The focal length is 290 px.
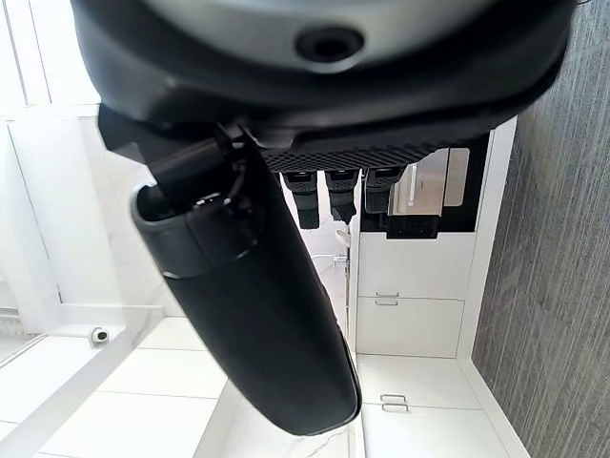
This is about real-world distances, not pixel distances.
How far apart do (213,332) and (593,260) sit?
1.381 metres

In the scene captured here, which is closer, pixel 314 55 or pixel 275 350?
pixel 314 55

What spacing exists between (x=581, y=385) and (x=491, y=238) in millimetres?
761

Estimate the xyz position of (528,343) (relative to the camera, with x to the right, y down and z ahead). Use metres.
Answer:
(1.037, 0.467, 1.315)

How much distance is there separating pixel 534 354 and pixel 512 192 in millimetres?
764

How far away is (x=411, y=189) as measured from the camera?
1298 millimetres

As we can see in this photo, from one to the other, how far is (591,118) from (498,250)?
742mm

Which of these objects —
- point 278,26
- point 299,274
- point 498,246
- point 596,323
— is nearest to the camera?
point 278,26

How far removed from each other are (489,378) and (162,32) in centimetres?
207.9

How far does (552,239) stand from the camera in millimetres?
1177

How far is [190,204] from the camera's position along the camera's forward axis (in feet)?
0.197

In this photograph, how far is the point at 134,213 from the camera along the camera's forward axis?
0.061m

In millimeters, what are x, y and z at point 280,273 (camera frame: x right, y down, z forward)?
(-5, 8, 69)

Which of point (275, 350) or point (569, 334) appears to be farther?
point (569, 334)

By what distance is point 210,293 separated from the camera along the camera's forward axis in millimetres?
65

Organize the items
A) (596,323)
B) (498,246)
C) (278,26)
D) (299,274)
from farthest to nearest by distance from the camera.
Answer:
1. (498,246)
2. (596,323)
3. (299,274)
4. (278,26)

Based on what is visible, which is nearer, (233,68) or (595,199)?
(233,68)

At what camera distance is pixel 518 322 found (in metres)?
1.382

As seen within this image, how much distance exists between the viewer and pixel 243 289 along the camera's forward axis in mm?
66

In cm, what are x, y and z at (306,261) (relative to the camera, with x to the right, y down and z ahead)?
(0.1, 0.6, 7.7)

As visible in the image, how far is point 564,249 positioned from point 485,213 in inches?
17.59

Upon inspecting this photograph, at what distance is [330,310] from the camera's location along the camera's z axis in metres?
0.085

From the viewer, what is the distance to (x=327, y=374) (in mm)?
84
